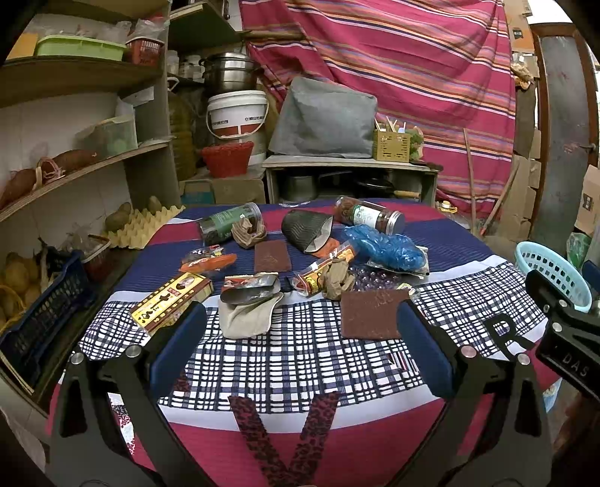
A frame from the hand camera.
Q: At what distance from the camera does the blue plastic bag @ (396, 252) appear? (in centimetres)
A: Roughly 29 centimetres from the viewpoint.
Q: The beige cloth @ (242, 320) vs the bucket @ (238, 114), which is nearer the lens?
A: Going with the beige cloth.
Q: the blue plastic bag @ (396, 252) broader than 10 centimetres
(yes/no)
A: no
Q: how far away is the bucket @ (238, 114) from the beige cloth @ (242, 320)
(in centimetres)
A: I'd say 98 centimetres.
